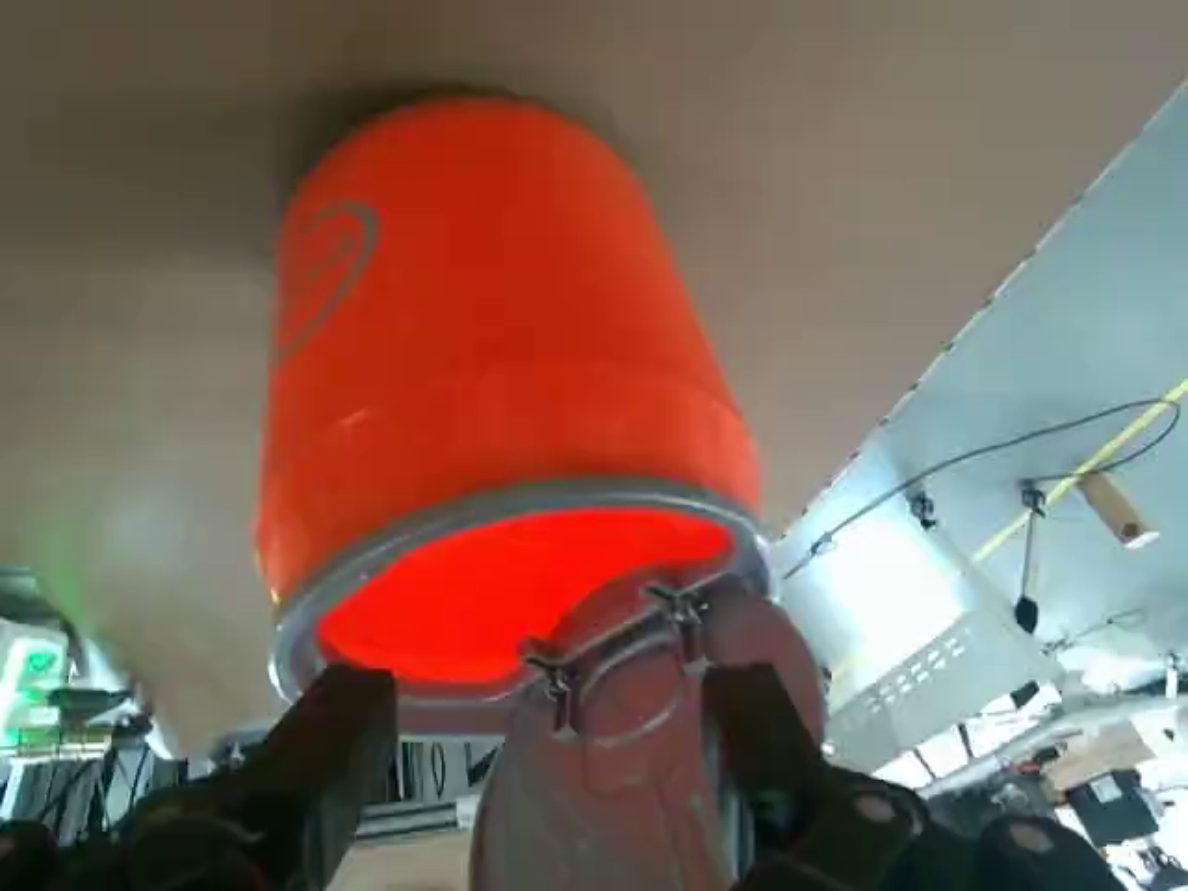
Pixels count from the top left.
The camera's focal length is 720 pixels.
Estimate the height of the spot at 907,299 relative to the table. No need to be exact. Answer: 0 cm
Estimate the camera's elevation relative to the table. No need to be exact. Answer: 31 cm
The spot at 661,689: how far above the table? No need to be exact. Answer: 22 cm
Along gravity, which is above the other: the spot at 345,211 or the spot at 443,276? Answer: the spot at 443,276
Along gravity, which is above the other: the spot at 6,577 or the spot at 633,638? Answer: the spot at 633,638
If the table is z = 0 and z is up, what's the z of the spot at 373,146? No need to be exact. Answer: 4 cm
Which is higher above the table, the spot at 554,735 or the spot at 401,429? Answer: the spot at 554,735
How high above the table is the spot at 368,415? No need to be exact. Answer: 17 cm
